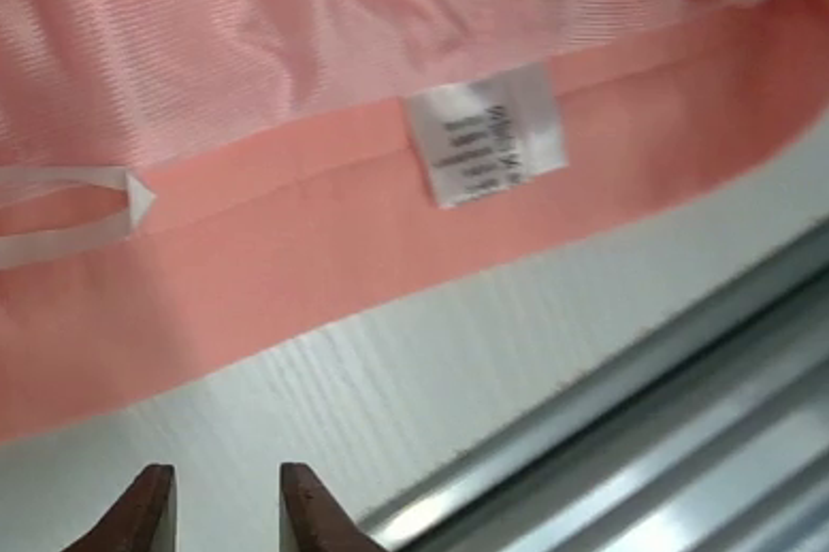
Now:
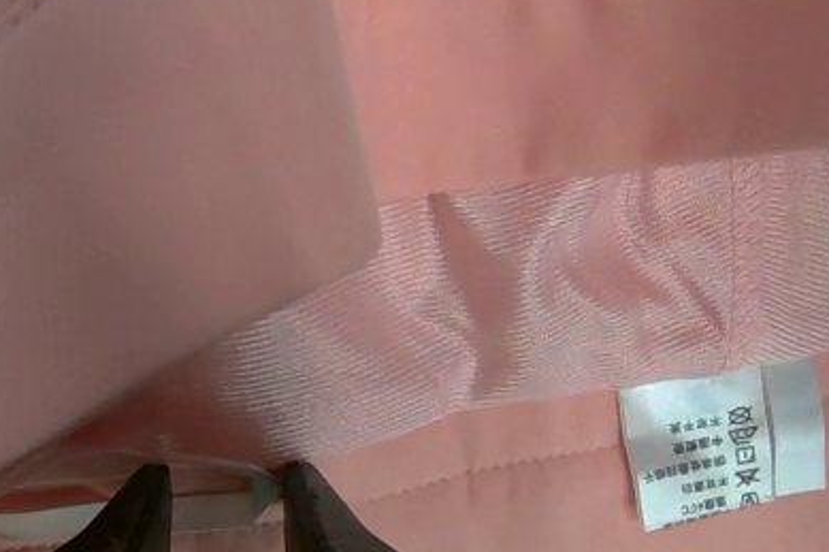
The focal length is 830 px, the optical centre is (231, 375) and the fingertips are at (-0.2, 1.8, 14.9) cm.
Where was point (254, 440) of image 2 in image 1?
[120, 153]
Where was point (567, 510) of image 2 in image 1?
[380, 202]
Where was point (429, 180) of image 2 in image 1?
out of view
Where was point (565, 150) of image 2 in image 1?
out of view
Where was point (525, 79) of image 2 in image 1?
out of view
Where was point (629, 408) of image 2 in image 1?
[412, 111]
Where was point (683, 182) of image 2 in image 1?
out of view
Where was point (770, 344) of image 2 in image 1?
[508, 51]
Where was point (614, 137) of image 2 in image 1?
out of view
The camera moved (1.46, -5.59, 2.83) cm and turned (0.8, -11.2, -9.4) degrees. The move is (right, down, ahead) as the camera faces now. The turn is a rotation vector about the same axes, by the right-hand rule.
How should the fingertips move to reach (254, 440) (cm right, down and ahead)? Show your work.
Same point in image 1: (120, 153)
Lens distortion: small
Corrected for the turn = (120, 153) rotated by (-0.8, 11.2, 9.4) degrees = (319, 164)
Shift in y = 164 − 440 = -276 px
Pixels from centre = 164 − 375 = -211 px
Depth = (focal length × move down − pixels from centre × move ahead) ÷ shift = (830 × (-5.59) − (-211) × 2.83) ÷ (-276) = (-4639.7 − (-597.13)) ÷ (-276) = -4042.57 ÷ (-276) = 14.6 cm
Right of the camera = (x − centre x) × depth ÷ focal length = (254 − 231) × 14.6 ÷ 830 = 0.4 cm
Down from the camera = (y − centre y) × depth ÷ focal length = (440 − 375) × 14.6 ÷ 830 = 1.1 cm
From the fingertips = (right, down, depth) − fingertips = (0.4, 1.1, 14.6) − (-0.2, 1.8, 14.9) = (0.6, -0.7, -0.3) cm
Between the fingers? yes
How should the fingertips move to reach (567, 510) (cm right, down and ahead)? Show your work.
Same point in image 1: (380, 202)
Lens distortion: small
Corrected for the turn = (380, 202) rotated by (-0.8, 11.2, 9.4) degrees = (582, 246)
Shift in y = 246 − 510 = -264 px
Pixels from centre = 246 − 375 = -129 px
Depth = (focal length × move down − pixels from centre × move ahead) ÷ shift = (830 × (-5.59) − (-129) × 2.83) ÷ (-264) = (-4639.7 − (-365.07)) ÷ (-264) = -4274.63 ÷ (-264) = 16.2 cm
Right of the camera = (x − centre x) × depth ÷ focal length = (567 − 231) × 16.2 ÷ 830 = 6.6 cm
Down from the camera = (y − centre y) × depth ÷ focal length = (510 − 375) × 16.2 ÷ 830 = 2.6 cm
From the fingertips = (right, down, depth) − fingertips = (6.6, 2.6, 16.2) − (-0.2, 1.8, 14.9) = (6.8, 0.8, 1.3) cm
Between the fingers? no
